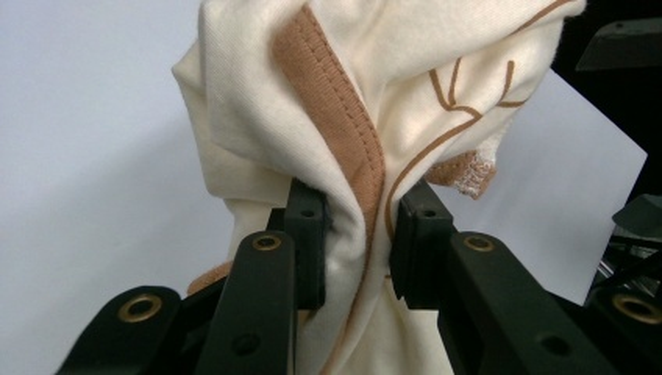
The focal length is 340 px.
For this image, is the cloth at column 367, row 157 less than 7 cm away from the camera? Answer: nope
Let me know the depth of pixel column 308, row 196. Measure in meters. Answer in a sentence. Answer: The range from the camera to pixel column 308, row 196 is 0.088 m.
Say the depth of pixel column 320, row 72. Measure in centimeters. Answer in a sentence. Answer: The depth of pixel column 320, row 72 is 7.7 cm.
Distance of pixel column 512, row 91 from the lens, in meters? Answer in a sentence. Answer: Measured from the camera, pixel column 512, row 91 is 0.091 m away.
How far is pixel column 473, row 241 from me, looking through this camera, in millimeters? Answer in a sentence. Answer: Pixel column 473, row 241 sits 75 mm from the camera.
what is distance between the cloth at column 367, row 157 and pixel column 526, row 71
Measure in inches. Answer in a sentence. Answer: The vector from the cloth at column 367, row 157 to pixel column 526, row 71 has a length of 1.9 in.
